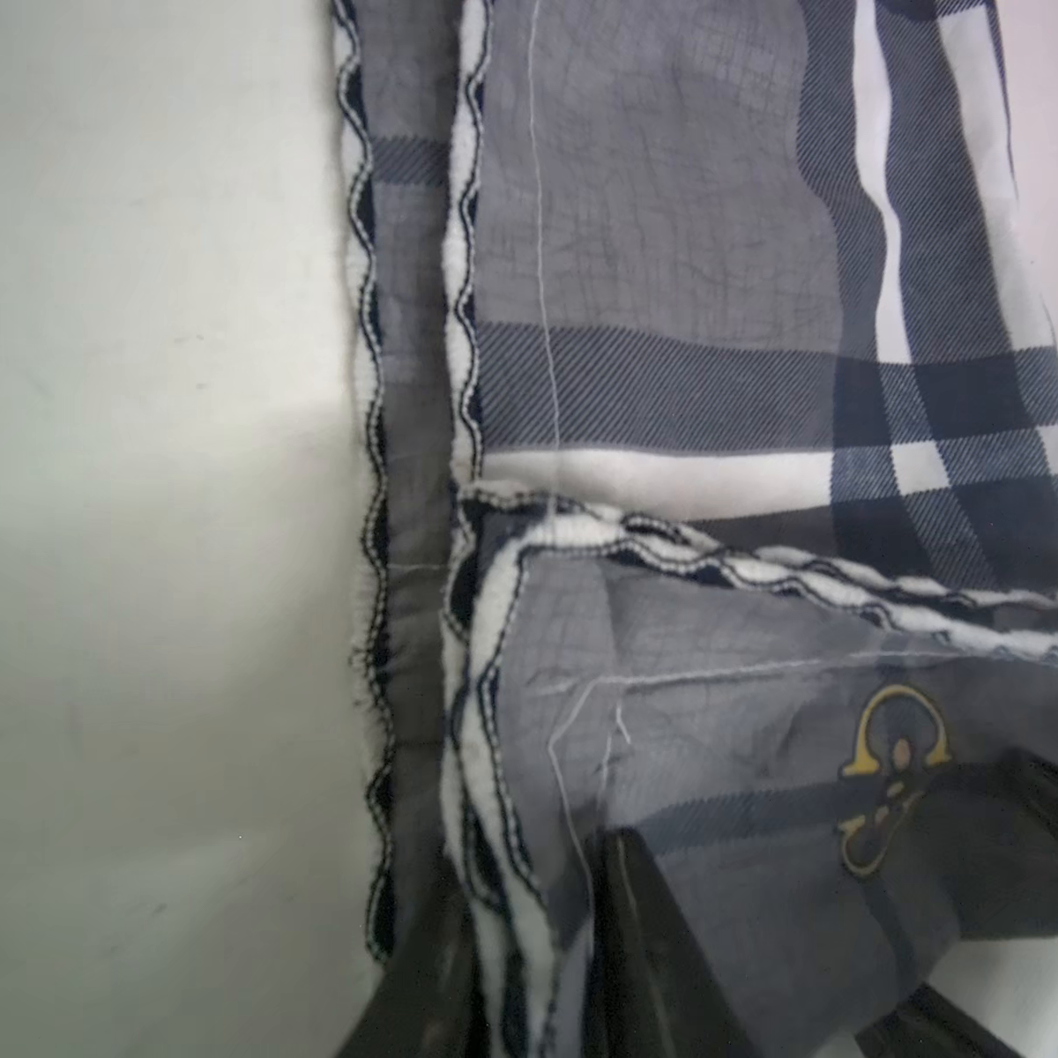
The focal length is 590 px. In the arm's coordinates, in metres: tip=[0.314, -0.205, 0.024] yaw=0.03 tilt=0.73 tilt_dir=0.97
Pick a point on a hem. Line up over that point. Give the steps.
Hem: pixel (493, 851)
Where the gripper would land: (556, 857)
Error right in the image ≈ -0.018 m
Error up in the image ≈ 0.011 m
Image right, in the arm's axes = (cos(yaw), sin(yaw)) = (cos(0.03), sin(0.03)) = (1.000, 0.030)
Image up, in the arm's axes = (-sin(yaw), cos(yaw)) = (-0.030, 1.000)
Move = error right × image right + error up × image up = -0.018 × (1.000, 0.030) + 0.011 × (-0.030, 1.000) = (-0.018, 0.010) m
Goal = tip + move = (0.314, -0.205) + (-0.018, 0.010) = (0.296, -0.195) m
Distance to move = √((-0.018)² + 0.010²) = 0.021 m
Lined up to begin with (within 0.02 m)? 0.021 ≥ 0.02, so no
